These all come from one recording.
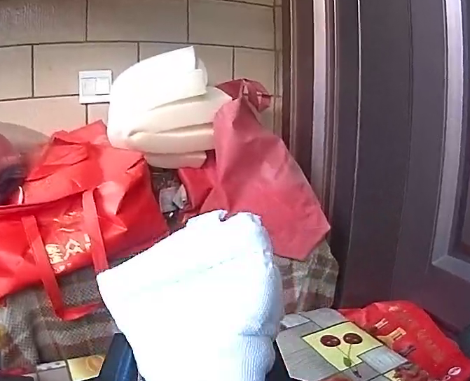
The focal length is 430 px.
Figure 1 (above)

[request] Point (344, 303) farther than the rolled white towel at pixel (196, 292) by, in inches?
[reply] 37.0 inches
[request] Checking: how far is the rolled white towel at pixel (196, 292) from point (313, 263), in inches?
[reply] 34.3 inches
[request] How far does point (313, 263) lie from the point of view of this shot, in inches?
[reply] 36.8 inches
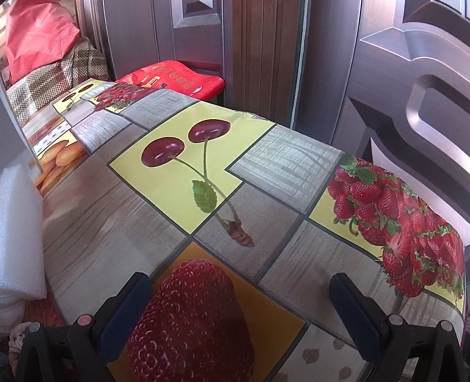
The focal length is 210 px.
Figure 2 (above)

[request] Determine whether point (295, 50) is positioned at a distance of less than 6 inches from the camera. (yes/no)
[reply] no
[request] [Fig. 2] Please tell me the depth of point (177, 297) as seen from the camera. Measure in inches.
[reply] 3.9 inches
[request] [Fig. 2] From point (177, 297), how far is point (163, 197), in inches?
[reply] 2.8 inches
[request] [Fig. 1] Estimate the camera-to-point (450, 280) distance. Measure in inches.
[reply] 36.5 inches
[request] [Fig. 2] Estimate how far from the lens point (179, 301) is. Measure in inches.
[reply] 3.8 inches
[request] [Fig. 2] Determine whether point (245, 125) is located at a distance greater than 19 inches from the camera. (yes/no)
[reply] no
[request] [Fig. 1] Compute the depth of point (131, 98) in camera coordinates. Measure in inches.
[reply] 34.3 inches
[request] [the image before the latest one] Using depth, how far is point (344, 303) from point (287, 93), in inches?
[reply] 22.1 inches
